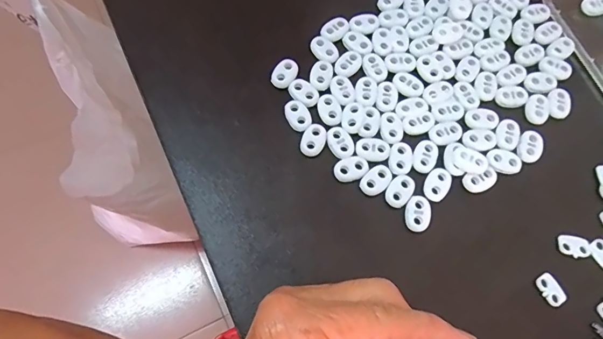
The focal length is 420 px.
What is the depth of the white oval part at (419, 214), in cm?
26.6
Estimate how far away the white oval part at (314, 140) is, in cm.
27.7
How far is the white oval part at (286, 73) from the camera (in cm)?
29.2
